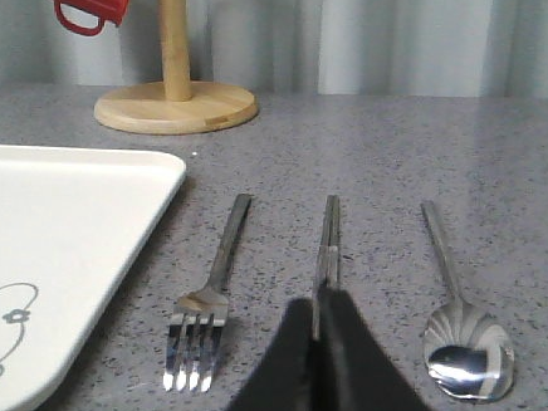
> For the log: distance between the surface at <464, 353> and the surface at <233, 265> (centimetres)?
around 13.0 cm
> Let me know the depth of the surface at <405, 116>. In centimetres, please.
around 58.5 cm
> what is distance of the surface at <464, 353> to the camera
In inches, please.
around 10.2 in
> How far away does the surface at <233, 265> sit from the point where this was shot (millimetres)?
around 335 mm
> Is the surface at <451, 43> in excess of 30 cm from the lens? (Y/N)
Y
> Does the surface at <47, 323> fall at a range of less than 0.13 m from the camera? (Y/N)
N
